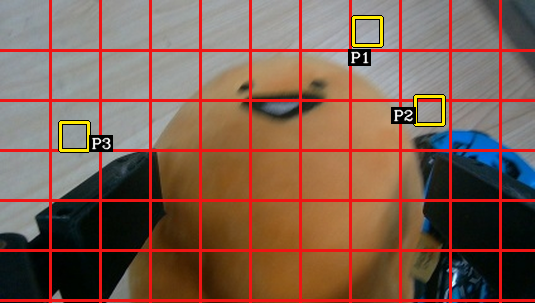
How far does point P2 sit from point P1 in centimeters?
8.1 centimeters.
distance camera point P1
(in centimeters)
22.1 centimeters.
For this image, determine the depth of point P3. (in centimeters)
20.0 centimeters.
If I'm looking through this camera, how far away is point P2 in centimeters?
19.4 centimeters.
